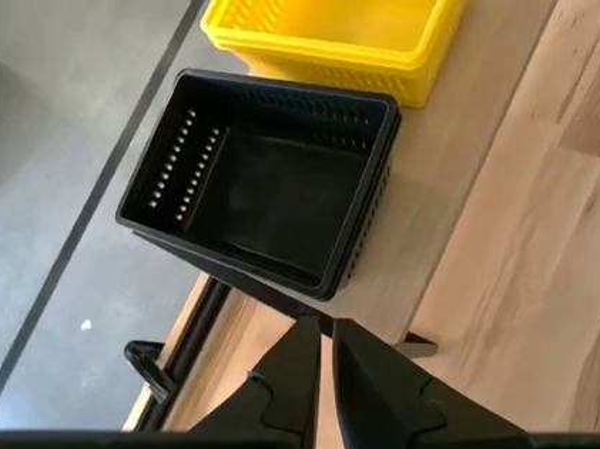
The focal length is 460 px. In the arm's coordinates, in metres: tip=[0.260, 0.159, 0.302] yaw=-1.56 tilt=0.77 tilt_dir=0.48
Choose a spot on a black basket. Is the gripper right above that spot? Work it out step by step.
Black basket: pixel (257, 184)
Going straight down, the gripper lands at: (460, 393)
Gap right in the picture ≈ -0.115 m
Gap up in the picture ≈ 0.148 m
Picture right, in the arm's axes = (cos(yaw), sin(yaw)) = (cos(-1.56), sin(-1.56)) = (0.011, -1.000)
Picture up, in the arm's axes = (-sin(yaw), cos(yaw)) = (1.000, 0.011)
Move = gap right × picture right + gap up × picture up = -0.115 × (0.011, -1.000) + 0.148 × (1.000, 0.011) = (0.147, 0.117) m
Target = tip + move = (0.260, 0.159) + (0.147, 0.117) = (0.407, 0.276) m
Distance to move = √(0.147² + 0.117²) = 0.188 m
Lined up (within 0.02 m)? 0.188 ≥ 0.02, so no
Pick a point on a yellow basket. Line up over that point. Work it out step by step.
Yellow basket: pixel (384, 27)
Going straight down, the gripper lands at: (460, 393)
Gap right in the picture ≈ -0.009 m
Gap up in the picture ≈ 0.248 m
Picture right, in the arm's axes = (cos(yaw), sin(yaw)) = (cos(-1.56), sin(-1.56)) = (0.011, -1.000)
Picture up, in the arm's axes = (-sin(yaw), cos(yaw)) = (1.000, 0.011)
Move = gap right × picture right + gap up × picture up = -0.009 × (0.011, -1.000) + 0.248 × (1.000, 0.011) = (0.248, 0.012) m
Target = tip + move = (0.260, 0.159) + (0.248, 0.012) = (0.508, 0.171) m
Distance to move = √(0.248² + 0.012²) = 0.248 m
Lined up before moving (within 0.02 m)? 0.248 ≥ 0.02, so no
